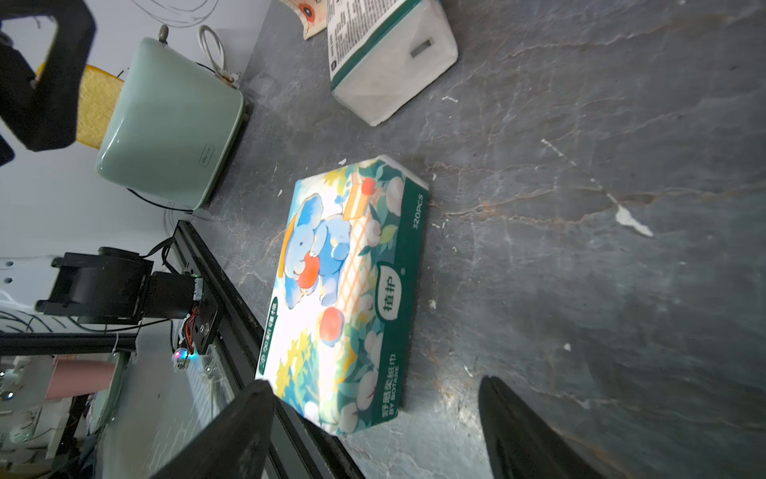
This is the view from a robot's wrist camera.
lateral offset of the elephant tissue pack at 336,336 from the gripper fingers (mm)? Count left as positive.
+21
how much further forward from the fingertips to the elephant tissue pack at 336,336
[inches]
1.6
